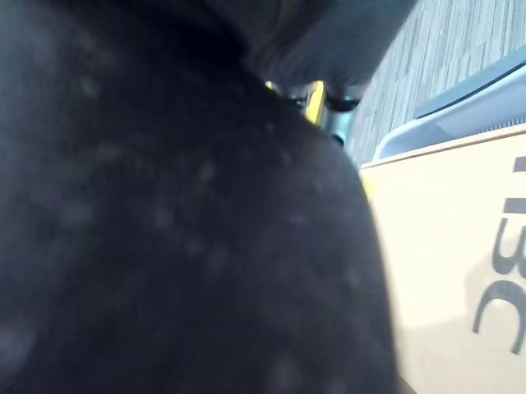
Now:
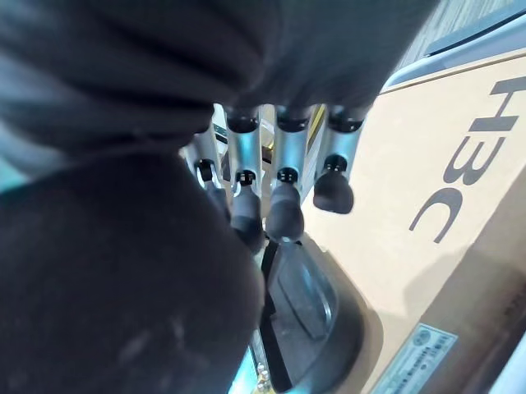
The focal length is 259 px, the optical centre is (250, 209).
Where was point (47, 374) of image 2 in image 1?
on the gripper
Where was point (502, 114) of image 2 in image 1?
out of view
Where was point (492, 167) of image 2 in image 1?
out of view
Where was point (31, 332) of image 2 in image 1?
on the gripper
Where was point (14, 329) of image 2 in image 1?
on the gripper
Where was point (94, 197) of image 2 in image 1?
moved
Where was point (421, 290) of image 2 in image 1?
out of view
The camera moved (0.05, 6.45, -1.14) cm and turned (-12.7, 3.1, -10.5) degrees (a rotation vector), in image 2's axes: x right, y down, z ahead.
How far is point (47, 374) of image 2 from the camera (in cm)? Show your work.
Match in image 1: it moves with the camera, so can't triangulate
Depth ≈ 4.4 cm
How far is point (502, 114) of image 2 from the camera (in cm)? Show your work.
Match in image 1: out of view, so can't triangulate
Depth ≈ 22.1 cm
